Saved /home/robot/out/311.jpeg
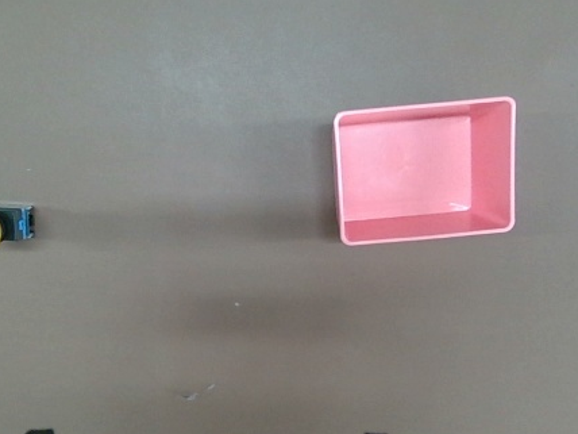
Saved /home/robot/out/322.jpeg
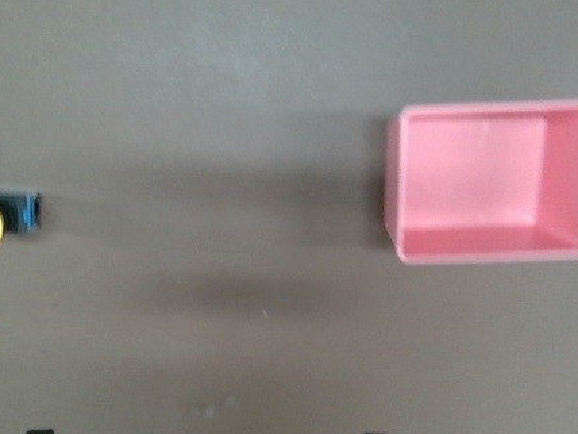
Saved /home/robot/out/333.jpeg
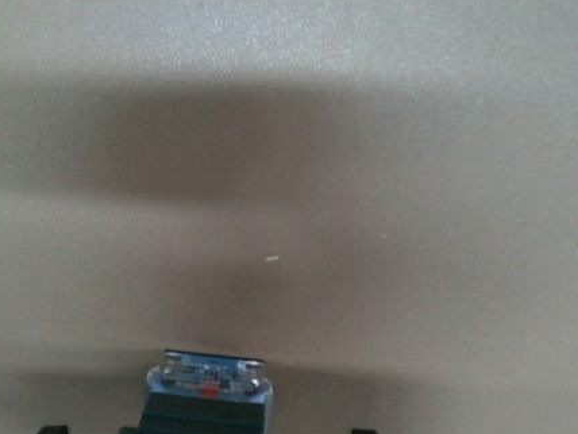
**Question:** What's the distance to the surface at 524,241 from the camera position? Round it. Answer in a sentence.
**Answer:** From where the picture was taken, the surface at 524,241 is about 16 centimetres away.

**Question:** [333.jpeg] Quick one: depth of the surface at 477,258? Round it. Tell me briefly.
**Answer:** The camera depth at the surface at 477,258 is 16 centimetres.

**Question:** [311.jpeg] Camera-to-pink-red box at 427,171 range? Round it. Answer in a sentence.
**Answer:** The range from the camera to the pink-red box at 427,171 is 50 centimetres.

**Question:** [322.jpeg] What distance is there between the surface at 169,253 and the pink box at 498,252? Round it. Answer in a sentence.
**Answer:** The 3D distance between the surface at 169,253 and the pink box at 498,252 comes to 26 centimetres.

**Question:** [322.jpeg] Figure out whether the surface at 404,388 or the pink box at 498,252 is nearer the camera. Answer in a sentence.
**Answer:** Looking at the pink box at 498,252 and the surface at 404,388, the camera sits closer to the pink box at 498,252.

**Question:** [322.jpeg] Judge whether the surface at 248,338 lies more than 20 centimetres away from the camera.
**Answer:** Yes.

